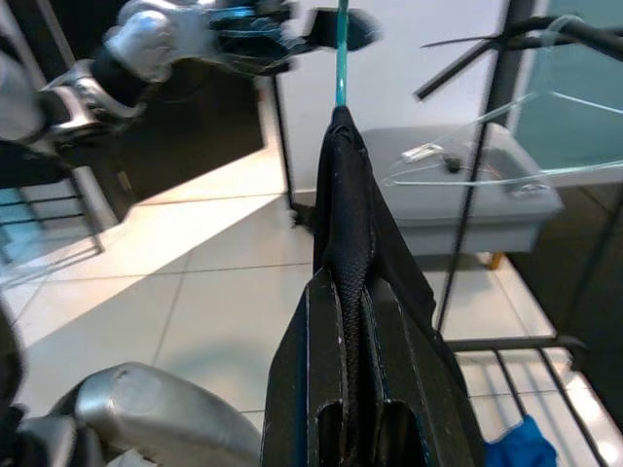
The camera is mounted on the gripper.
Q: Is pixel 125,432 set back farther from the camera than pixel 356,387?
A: yes
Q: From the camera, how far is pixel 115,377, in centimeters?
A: Measured from the camera, pixel 115,377 is 41.7 cm away.
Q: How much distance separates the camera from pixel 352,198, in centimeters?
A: The depth at pixel 352,198 is 10.8 cm.
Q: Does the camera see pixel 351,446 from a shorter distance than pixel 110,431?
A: yes
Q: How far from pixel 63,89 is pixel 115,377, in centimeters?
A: The estimated distance from pixel 63,89 to pixel 115,377 is 29.7 cm.
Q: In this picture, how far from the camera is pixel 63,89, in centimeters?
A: From the lens, pixel 63,89 is about 37.6 cm away.
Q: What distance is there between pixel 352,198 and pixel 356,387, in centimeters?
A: The 3D distance between pixel 352,198 and pixel 356,387 comes to 5.3 cm.
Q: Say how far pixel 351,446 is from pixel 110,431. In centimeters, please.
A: Pixel 351,446 and pixel 110,431 are 42.1 cm apart.
